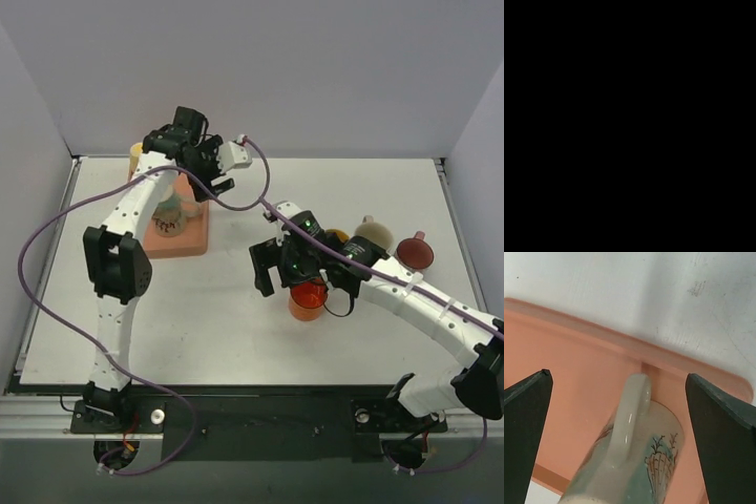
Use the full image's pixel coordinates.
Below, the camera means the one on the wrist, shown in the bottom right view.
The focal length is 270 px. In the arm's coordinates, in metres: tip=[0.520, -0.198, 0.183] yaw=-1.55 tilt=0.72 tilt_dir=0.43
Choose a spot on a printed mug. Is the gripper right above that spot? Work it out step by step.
Printed mug: pixel (631, 462)
Going straight down, the gripper lands at: (672, 330)
Offset right in the picture ≈ -0.007 m
Offset up in the picture ≈ -0.089 m
Picture right, in the arm's axes = (cos(yaw), sin(yaw)) = (cos(-1.55), sin(-1.55)) = (0.021, -1.000)
Picture up, in the arm's axes = (-sin(yaw), cos(yaw)) = (1.000, 0.021)
Move = offset right × picture right + offset up × picture up = -0.007 × (0.021, -1.000) + (-0.089) × (1.000, 0.021) = (-0.089, 0.005) m
New position = tip + move = (0.520, -0.198) + (-0.089, 0.005) = (0.431, -0.193) m
Length of the move = √((-0.089)² + 0.005²) = 0.089 m
Lined up (within 0.02 m)? 0.089 ≥ 0.02, so no
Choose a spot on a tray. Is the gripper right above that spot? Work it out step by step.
Tray: pixel (566, 358)
Going straight down, the gripper lands at: (672, 330)
Offset right in the picture ≈ -0.126 m
Offset up in the picture ≈ -0.041 m
Picture right, in the arm's axes = (cos(yaw), sin(yaw)) = (cos(-1.55), sin(-1.55)) = (0.021, -1.000)
Picture up, in the arm's axes = (-sin(yaw), cos(yaw)) = (1.000, 0.021)
Move = offset right × picture right + offset up × picture up = -0.126 × (0.021, -1.000) + (-0.041) × (1.000, 0.021) = (-0.044, 0.125) m
New position = tip + move = (0.520, -0.198) + (-0.044, 0.125) = (0.476, -0.073) m
Length of the move = √((-0.044)² + 0.125²) = 0.133 m
Lined up (within 0.02 m)? 0.133 ≥ 0.02, so no
